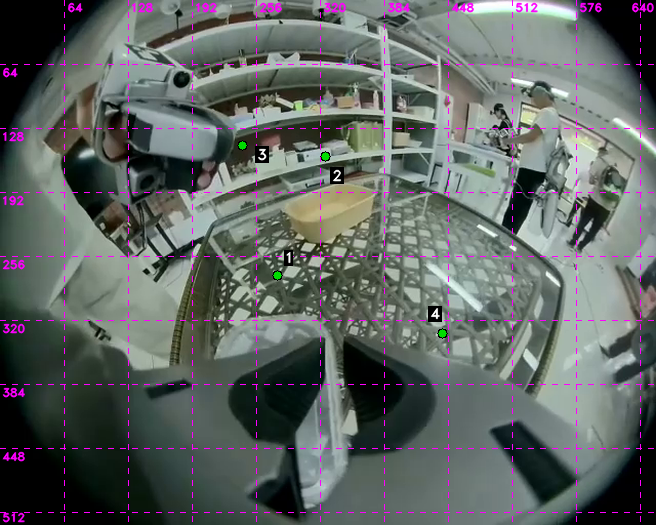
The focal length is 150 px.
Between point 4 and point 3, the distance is 194.1 centimetres.
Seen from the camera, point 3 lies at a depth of 121.0 centimetres.
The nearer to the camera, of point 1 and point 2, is point 1.
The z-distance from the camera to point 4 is 13.5 centimetres.
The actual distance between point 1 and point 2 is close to 134.1 centimetres.
